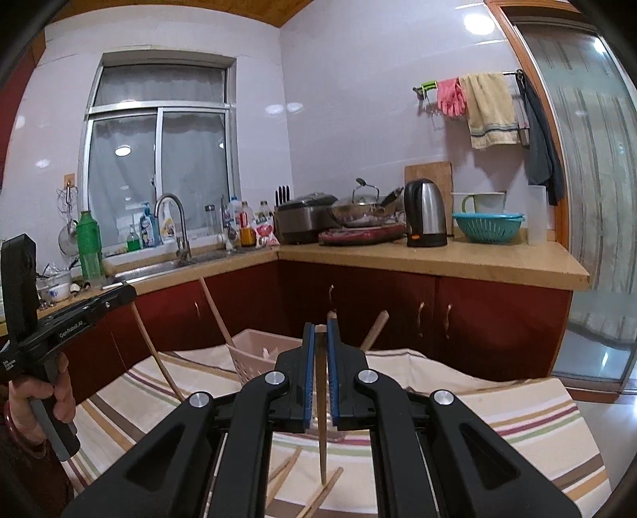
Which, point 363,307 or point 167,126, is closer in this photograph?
point 363,307

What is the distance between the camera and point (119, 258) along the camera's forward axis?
1.03 metres

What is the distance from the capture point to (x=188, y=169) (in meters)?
1.45

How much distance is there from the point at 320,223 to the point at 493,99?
1.03 m

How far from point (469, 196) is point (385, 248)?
0.41 meters

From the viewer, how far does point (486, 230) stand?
2.296ft

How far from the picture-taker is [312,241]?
118.8 cm

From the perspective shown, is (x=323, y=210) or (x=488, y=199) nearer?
(x=488, y=199)

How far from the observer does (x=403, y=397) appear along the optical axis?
0.07 m

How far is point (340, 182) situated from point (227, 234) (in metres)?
0.77

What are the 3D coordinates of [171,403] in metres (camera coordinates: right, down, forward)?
(-0.307, 0.279, 0.382)

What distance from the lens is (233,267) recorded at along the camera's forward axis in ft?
3.14

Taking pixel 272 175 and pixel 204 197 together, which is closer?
pixel 204 197

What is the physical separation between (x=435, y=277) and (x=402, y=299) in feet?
0.42

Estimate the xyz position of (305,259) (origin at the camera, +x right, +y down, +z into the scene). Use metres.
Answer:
(-0.056, -0.036, 0.967)

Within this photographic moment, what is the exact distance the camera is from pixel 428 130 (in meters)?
0.99

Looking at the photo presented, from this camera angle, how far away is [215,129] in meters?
1.53

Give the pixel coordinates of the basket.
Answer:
[254,355]
